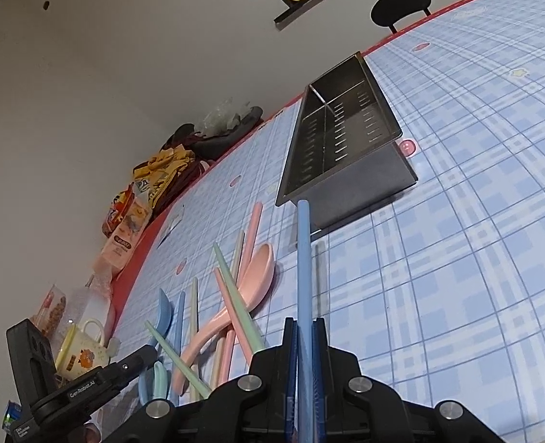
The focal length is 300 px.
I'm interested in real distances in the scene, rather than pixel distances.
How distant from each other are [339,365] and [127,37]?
5.239ft

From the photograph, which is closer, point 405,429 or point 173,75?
point 405,429

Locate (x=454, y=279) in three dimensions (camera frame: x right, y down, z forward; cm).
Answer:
(8.3, 2.5, 11.7)

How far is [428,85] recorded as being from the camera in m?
0.246

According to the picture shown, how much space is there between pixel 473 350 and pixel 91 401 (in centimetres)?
26.9

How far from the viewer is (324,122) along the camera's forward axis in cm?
34.9

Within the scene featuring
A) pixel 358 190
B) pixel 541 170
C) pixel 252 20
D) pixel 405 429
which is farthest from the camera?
pixel 252 20

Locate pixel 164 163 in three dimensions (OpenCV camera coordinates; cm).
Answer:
(-42.9, -23.4, 110.8)

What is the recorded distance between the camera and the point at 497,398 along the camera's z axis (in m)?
0.069

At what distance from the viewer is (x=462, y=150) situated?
0.529 feet

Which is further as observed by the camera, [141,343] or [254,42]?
[254,42]

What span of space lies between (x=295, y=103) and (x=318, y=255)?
429 mm

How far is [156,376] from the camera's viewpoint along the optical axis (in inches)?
9.35

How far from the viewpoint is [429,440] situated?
5.3 centimetres

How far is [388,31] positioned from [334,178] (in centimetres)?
121.1

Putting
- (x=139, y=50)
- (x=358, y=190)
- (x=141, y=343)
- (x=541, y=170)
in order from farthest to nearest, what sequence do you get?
(x=139, y=50), (x=141, y=343), (x=358, y=190), (x=541, y=170)

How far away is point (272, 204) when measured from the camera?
1.026ft

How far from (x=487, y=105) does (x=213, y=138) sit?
3.427ft

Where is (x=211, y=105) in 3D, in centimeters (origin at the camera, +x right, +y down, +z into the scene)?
(-29.7, -55.5, 133.1)

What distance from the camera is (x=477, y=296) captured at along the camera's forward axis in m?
0.102

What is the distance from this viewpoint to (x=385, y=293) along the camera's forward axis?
14.2 cm

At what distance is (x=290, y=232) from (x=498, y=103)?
200 millimetres

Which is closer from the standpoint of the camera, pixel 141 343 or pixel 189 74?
pixel 141 343
